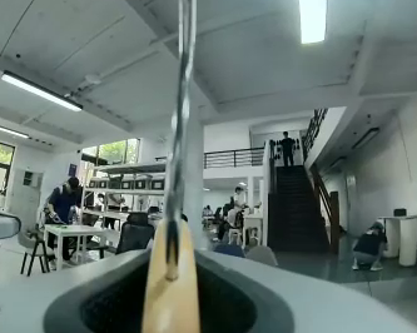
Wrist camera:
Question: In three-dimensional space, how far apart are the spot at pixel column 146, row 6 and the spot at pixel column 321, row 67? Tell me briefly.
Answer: ~6.8 feet

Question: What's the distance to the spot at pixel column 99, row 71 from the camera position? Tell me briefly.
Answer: 6.5 feet or so.

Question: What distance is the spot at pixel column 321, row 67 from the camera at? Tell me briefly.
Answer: The camera is 6.8 feet from the spot at pixel column 321, row 67.

